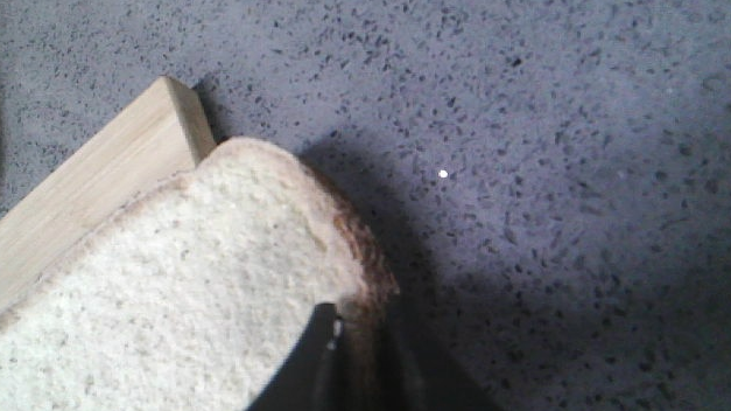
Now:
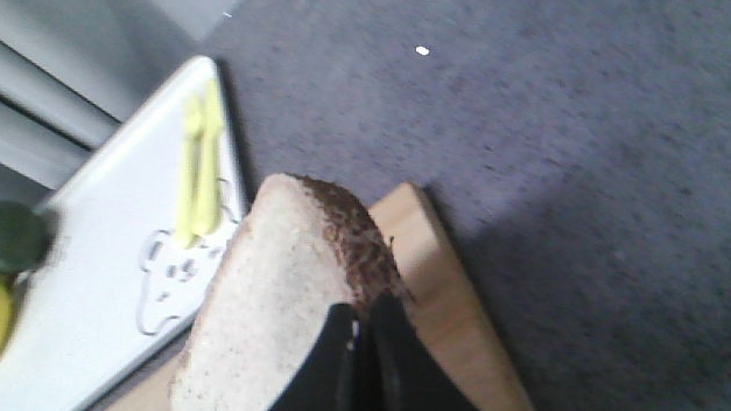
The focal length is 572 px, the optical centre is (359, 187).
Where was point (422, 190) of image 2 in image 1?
[191, 89]
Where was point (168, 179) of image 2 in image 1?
out of view
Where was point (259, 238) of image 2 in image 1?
moved
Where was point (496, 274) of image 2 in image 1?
hidden
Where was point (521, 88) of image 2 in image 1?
out of view
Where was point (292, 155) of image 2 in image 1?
[43, 56]
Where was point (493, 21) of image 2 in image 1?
out of view
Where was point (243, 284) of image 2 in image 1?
moved
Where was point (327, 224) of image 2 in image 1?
moved
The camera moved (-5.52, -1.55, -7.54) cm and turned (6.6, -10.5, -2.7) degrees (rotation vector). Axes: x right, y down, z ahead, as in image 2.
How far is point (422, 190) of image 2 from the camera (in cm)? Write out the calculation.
In image 1: (191, 89)
Lens distortion: small
Corrected for the turn = (191, 89) rotated by (-6.6, 10.5, 2.7) degrees = (305, 153)
Disparity in x = 305 - 422 = -117 px
Pixels from centre = 305 - 359 = -54 px
Depth = (focal length * move right - pixels from centre * move ahead) / disparity = (572 * (-5.52) - (-54) * (-7.54)) / (-117) = (-3157.44 - 407.16) / (-117) = -3564.6 / (-117) = 30.5 cm
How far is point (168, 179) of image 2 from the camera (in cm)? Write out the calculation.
In image 1: out of view, so can't triangulate
Depth by eye ~ 49.6 cm
